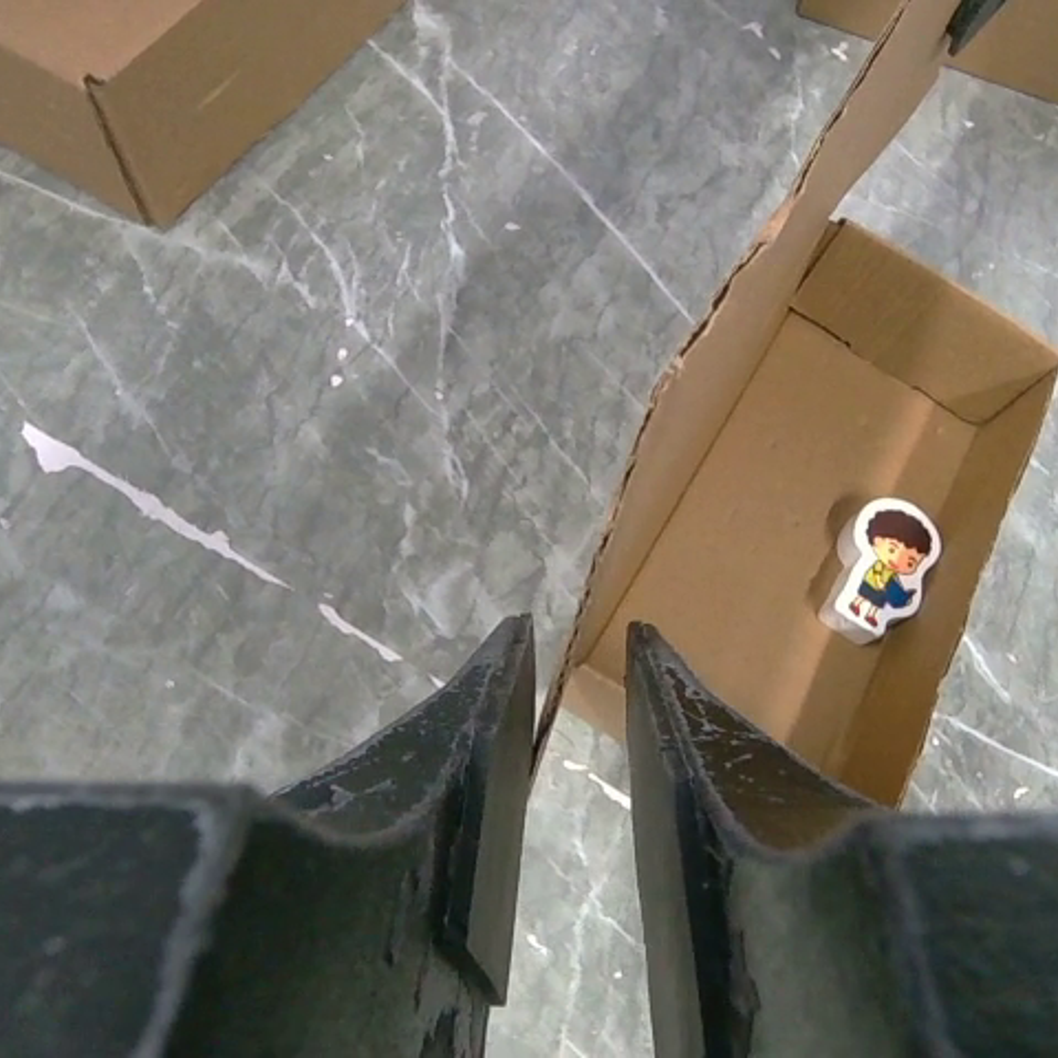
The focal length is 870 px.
[request] Where would you grab the paper box near [843, 380], its right or left side, to pull it out toward the nearest side edge of the image?
[reply] right
[request] If the paper box near [843, 380] were knocked straight sideways toward the farther of the photo's left and right edges, which edge would it head for, right or left?
[reply] left
